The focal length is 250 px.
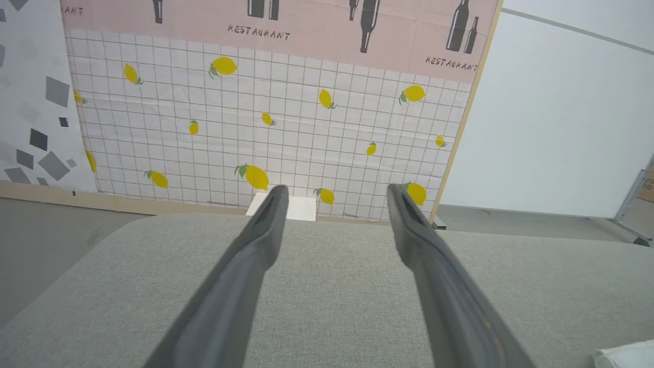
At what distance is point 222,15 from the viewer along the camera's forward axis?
0.706 m

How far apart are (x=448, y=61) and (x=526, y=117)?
0.551 metres

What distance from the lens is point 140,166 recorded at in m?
0.871

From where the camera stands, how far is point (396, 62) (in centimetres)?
77.7

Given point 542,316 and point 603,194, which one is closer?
point 542,316

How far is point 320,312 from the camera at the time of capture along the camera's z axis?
0.251 m

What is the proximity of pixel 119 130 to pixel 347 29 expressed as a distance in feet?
2.630

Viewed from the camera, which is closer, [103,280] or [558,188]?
[103,280]

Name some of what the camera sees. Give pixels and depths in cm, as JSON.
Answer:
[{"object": "white box", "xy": [302, 207], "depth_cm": 87.6}, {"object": "lemon-patterned backdrop", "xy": [255, 127], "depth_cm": 83.5}]

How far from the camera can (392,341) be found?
227 millimetres

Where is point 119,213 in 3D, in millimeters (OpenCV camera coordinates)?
(-788, 156, 943)

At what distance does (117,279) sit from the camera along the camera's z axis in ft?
0.880

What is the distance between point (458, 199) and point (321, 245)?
104.5 cm

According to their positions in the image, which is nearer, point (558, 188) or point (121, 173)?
point (121, 173)

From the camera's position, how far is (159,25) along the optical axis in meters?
0.706

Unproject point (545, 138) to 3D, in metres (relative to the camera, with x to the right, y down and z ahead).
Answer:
(0.979, -0.155, 1.086)

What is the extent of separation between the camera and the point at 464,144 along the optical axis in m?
1.082

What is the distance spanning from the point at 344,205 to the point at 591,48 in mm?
1176
